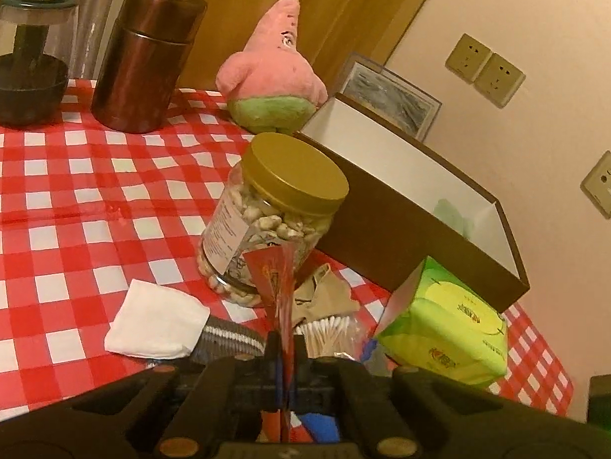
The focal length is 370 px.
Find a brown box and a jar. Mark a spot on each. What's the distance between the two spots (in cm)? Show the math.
Brown box: pixel (383, 230), depth ~ 41.2 cm
Jar: pixel (283, 192), depth ~ 27.8 cm
Difference across the image ~ 11.3 cm
Depth difference = 41.2 - 27.8 = 13.4 cm
Total distance = sqrt(difference across the image**2 + depth difference**2) = sqrt(11.3**2 + 13.4**2) = 17.5 cm
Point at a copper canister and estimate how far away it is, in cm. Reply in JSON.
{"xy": [158, 19], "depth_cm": 36.0}
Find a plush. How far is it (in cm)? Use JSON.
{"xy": [269, 84], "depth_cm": 52.8}
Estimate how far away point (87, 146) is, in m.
0.395
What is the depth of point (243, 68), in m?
0.511
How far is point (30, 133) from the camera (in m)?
0.360
